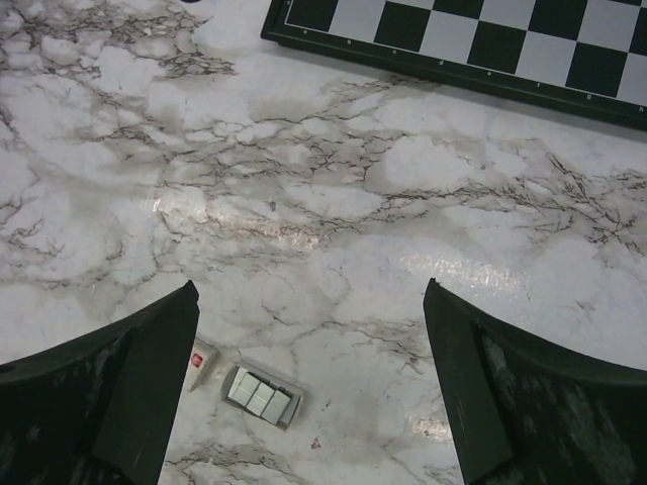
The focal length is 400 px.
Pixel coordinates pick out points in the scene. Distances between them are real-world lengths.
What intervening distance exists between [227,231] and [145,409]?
219 mm

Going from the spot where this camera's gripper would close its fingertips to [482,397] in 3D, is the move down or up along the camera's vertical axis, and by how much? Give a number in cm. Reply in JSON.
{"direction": "down", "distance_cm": 1.8}

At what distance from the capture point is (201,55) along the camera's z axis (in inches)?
13.16

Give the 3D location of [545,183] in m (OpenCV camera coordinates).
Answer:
(0.164, -0.046, 0.295)

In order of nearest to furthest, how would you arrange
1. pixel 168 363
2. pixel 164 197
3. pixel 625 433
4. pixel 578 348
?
pixel 625 433, pixel 168 363, pixel 578 348, pixel 164 197

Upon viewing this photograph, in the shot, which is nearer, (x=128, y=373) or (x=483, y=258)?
(x=128, y=373)

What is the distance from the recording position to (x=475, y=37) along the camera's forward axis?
29.1cm

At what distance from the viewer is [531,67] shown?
0.933ft

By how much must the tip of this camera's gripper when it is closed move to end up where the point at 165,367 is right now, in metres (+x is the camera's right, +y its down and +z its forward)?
(-0.042, 0.017, -0.030)

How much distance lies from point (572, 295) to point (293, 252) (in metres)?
0.208

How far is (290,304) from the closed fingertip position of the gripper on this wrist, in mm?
160

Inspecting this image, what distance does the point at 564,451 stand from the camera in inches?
2.54

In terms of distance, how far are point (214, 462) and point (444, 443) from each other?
0.563 feet

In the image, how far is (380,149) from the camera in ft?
1.019

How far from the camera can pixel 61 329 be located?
1.055ft

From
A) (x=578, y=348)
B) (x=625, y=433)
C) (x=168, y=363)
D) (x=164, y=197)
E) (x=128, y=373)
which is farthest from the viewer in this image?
(x=164, y=197)

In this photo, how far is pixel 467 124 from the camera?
0.306 metres

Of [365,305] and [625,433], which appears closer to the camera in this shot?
[625,433]

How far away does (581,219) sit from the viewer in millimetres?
290

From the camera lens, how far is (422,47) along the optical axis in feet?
0.965

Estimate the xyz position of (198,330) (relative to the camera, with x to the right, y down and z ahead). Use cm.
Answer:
(-10.0, 6.8, 31.0)

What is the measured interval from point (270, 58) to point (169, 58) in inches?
3.49

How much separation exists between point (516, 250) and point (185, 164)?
0.879 ft

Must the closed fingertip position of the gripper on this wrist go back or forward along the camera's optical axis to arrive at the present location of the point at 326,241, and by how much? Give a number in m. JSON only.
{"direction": "forward", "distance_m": 0.158}

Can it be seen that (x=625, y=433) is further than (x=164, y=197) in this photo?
No

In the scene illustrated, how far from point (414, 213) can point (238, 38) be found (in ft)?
0.685

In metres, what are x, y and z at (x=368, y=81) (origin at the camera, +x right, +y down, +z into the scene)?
(0.034, -0.131, 0.317)
